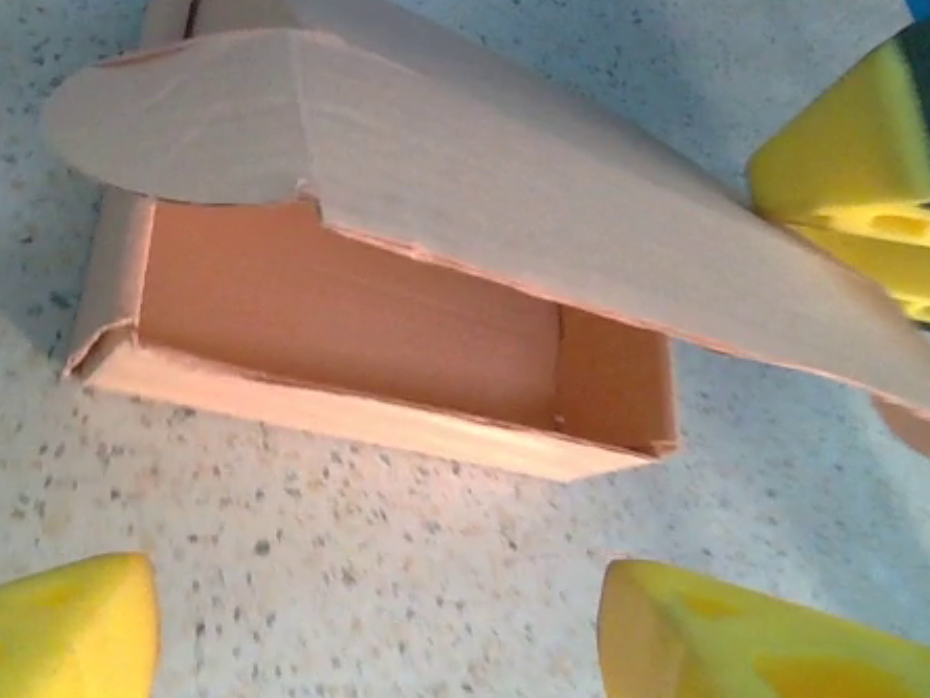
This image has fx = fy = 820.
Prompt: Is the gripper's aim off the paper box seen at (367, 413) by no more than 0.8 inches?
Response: No

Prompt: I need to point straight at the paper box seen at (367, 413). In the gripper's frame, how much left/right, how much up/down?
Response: Left by 0.1 inches, then down by 1.4 inches

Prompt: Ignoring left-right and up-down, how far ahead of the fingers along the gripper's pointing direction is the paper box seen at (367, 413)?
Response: Around 3.4 inches

